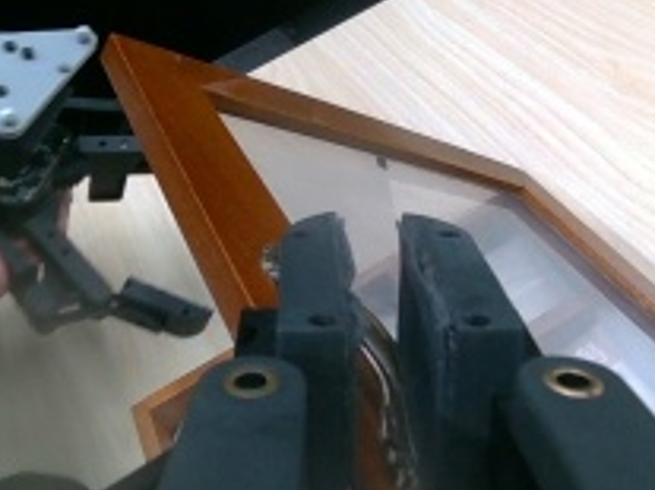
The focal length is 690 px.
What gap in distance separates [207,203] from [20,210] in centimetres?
16.7

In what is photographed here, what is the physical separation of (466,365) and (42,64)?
23.0 centimetres

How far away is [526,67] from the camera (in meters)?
0.443

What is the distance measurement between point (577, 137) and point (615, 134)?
20 mm

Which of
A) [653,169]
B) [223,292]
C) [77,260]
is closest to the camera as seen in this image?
[223,292]

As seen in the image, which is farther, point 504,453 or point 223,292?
point 223,292

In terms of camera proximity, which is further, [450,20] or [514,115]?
[450,20]

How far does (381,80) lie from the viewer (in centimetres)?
47.6

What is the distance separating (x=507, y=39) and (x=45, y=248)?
1.093 feet

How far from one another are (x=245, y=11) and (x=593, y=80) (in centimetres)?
67.2

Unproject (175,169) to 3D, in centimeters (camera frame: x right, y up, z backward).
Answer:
(-3.7, 1.8, -16.5)

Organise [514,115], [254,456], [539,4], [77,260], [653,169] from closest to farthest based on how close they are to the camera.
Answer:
[254,456] → [77,260] → [653,169] → [514,115] → [539,4]

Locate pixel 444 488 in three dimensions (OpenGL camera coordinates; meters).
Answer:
(0.014, -0.029, -0.083)

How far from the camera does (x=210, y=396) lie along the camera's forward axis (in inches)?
2.72

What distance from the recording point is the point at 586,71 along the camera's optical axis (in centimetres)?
42.7

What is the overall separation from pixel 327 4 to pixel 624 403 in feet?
3.442

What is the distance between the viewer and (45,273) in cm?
28.4

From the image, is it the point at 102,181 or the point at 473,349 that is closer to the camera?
the point at 473,349

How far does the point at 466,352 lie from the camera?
7.8 centimetres

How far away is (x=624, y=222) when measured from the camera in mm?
349

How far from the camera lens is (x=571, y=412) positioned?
0.220 ft

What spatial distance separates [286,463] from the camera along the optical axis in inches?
2.39

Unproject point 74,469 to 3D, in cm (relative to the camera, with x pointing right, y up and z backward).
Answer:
(-12.9, -11.4, -34.7)
